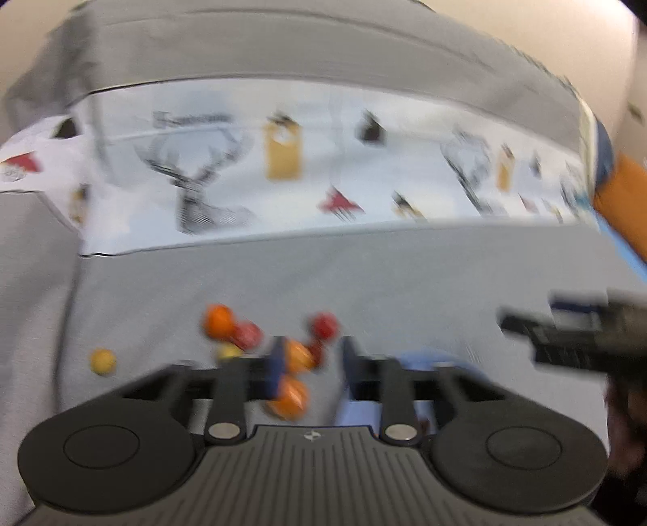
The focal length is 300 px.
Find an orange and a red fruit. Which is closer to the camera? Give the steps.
Orange: at (218, 324), depth ≈ 29.9 cm
Red fruit: at (324, 325), depth ≈ 33.4 cm
Comparison: 29.9 < 33.4
Answer: orange
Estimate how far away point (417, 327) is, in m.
0.37
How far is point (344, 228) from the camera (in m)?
0.50
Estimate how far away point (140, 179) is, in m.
0.44
